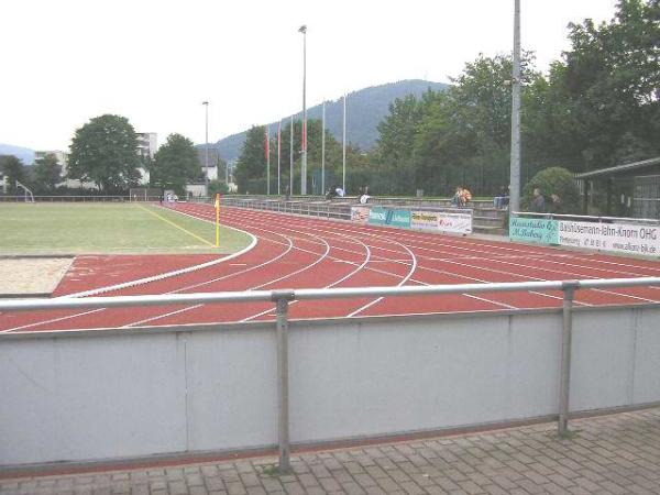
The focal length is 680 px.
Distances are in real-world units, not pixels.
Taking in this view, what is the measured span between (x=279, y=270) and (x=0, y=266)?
23.3ft

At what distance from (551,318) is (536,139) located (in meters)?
43.1

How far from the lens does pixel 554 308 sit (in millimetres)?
5035

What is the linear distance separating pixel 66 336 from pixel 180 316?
3.42m

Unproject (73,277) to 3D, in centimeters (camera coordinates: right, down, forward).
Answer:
(-603, 71, 1599)

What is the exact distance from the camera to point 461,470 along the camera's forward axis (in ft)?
14.6

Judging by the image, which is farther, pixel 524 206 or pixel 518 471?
pixel 524 206

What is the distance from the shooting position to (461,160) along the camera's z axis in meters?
66.8

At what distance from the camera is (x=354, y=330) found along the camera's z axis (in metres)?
4.49

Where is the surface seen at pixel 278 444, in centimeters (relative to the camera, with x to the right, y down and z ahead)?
(-33, 129, 445)

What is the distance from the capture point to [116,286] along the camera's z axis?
14.2m

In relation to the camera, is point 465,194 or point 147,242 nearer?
point 147,242

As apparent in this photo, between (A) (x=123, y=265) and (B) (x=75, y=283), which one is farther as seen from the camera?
(A) (x=123, y=265)

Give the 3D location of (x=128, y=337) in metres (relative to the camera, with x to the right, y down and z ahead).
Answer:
(-1.21, 0.54, 4.09)

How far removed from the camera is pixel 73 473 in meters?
4.25

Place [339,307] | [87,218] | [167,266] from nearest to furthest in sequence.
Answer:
[339,307] → [167,266] → [87,218]

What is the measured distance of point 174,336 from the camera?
4180 millimetres

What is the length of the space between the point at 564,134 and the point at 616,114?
3.68 meters

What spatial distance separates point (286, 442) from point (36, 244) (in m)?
22.6

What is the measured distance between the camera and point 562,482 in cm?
431

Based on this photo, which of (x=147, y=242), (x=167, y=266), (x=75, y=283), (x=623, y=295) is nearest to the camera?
(x=623, y=295)

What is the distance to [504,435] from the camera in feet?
16.8

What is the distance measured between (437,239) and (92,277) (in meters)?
15.9
